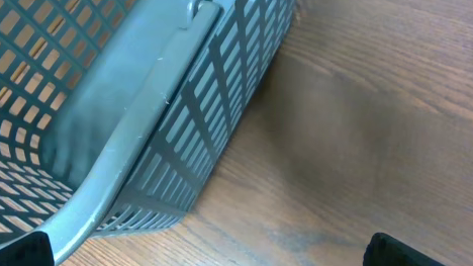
The straight-line distance between the gripper tips and the grey basket @ <74, 62> is 41.1 cm.
